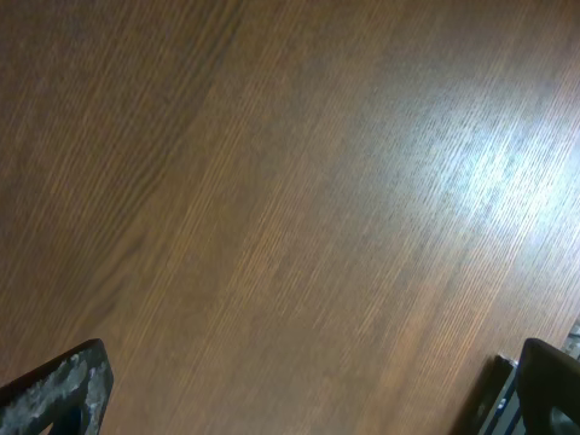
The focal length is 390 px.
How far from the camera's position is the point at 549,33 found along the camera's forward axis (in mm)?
299

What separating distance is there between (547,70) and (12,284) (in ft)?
1.425

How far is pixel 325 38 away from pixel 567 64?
8.05 inches

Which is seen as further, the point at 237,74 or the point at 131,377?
the point at 131,377

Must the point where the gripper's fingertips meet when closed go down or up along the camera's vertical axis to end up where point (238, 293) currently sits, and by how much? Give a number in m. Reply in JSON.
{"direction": "down", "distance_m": 0.023}

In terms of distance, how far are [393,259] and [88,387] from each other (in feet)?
0.861

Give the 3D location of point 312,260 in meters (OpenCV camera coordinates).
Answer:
(0.018, 0.033, 0.304)

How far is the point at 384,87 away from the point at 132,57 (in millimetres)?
178

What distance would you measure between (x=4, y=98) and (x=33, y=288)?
0.127 metres

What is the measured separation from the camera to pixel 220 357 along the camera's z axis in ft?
1.011

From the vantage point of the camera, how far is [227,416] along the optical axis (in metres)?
0.317

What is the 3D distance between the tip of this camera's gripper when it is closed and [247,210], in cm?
20.5

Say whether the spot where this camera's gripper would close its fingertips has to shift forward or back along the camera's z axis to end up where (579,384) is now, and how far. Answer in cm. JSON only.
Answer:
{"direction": "back", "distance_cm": 3.0}

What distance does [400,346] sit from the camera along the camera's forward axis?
0.327 metres

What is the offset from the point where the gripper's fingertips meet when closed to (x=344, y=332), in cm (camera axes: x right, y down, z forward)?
(3.9, 6.0, 22.4)

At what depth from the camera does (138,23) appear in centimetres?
26.3

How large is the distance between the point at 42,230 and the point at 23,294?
0.156ft

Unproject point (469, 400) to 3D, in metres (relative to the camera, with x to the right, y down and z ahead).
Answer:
(0.164, 0.167, 0.345)

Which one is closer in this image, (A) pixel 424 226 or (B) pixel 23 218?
(B) pixel 23 218

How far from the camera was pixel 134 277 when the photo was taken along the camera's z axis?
0.290 meters

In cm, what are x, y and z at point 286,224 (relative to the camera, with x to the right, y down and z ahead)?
(-0.2, 0.5, 29.7)

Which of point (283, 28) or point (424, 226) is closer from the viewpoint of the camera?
point (283, 28)

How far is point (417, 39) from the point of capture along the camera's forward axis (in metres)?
0.287

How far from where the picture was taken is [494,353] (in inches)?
13.43

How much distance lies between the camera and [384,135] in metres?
0.296
